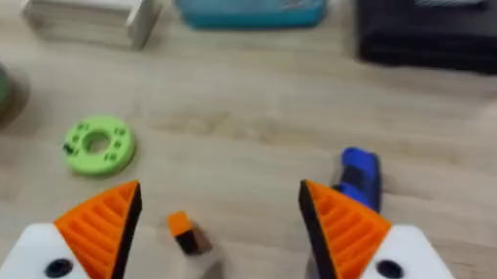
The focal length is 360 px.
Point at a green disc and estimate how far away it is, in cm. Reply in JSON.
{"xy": [100, 142], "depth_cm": 47.6}
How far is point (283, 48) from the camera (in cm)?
54.5
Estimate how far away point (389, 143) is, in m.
0.460
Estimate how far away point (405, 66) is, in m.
0.517
